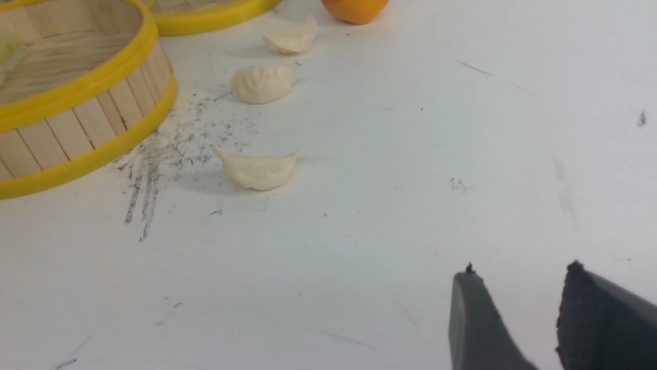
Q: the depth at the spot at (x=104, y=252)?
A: About 29.7 cm.
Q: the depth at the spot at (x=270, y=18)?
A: About 52.4 cm.
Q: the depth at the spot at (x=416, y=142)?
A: About 33.8 cm.
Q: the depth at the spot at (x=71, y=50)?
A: About 45.0 cm.
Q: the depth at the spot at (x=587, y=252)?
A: About 25.4 cm.
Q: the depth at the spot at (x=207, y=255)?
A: About 28.5 cm.
